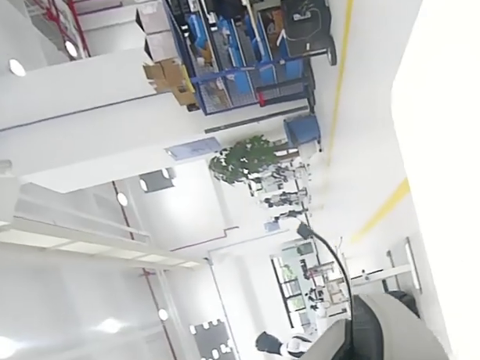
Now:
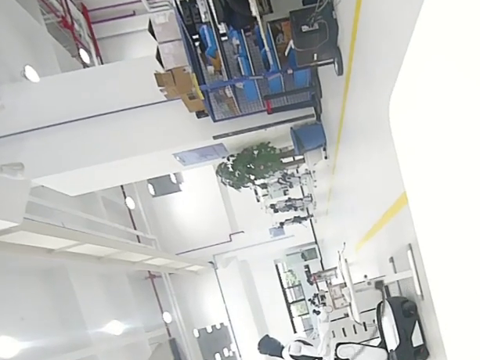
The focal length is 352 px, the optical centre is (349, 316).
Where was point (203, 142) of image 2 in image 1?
[195, 135]
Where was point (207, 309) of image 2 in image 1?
[204, 306]
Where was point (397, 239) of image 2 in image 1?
[395, 232]
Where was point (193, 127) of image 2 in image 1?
[184, 121]
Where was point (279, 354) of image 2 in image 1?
[277, 350]
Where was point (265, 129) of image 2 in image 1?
[258, 122]
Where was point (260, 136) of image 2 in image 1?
[253, 129]
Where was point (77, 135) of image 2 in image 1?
[66, 130]
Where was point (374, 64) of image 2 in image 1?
[369, 53]
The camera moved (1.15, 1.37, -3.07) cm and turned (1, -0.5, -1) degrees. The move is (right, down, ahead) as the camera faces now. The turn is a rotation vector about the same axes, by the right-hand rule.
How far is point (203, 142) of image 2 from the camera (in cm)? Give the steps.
Same point in image 1: (195, 135)
Lens distortion: small
Without the rotation = (195, 135) rotated by (-1, 0.5, 1) degrees = (203, 141)
Disparity in y = 141 - 142 = -1 px, too small to triangulate
Depth ~ 503.1 cm
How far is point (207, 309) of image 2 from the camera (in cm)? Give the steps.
Same point in image 1: (204, 306)
Lens distortion: small
Without the rotation = (204, 306) rotated by (-1, 0.5, 1) degrees = (208, 310)
Disparity in x = 208 - 207 = 1 px, too small to triangulate
Depth ~ 808.3 cm
